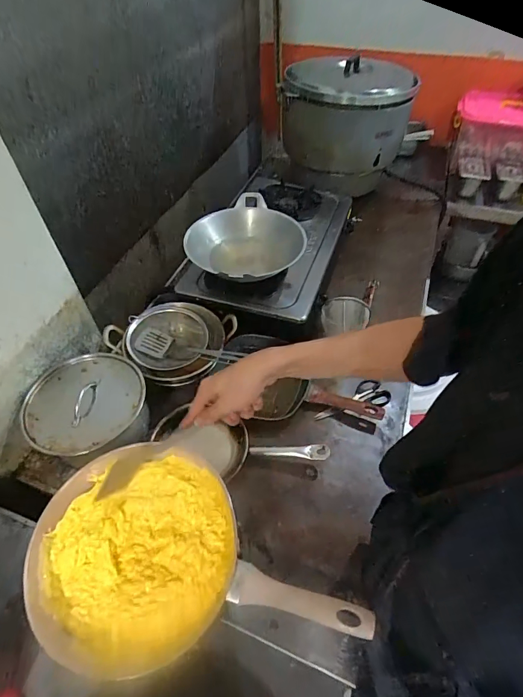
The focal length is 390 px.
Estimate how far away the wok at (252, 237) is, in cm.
107.7
